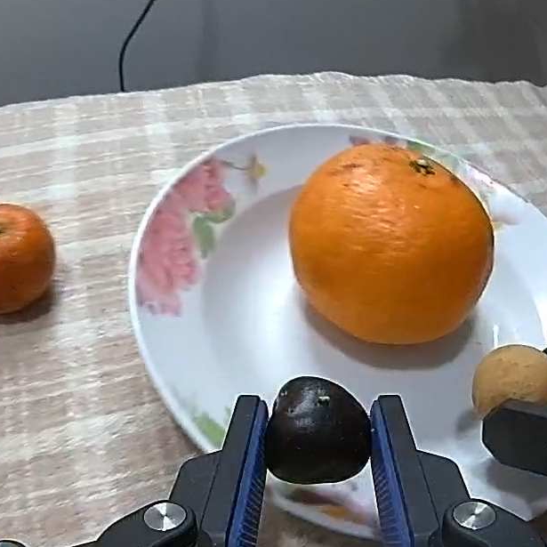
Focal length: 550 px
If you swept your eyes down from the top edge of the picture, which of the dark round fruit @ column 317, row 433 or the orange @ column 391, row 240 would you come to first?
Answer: the orange
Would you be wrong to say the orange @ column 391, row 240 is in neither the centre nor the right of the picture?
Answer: yes
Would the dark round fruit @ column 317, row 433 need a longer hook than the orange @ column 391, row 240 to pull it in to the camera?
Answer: no
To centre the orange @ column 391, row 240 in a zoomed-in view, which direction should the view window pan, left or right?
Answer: right
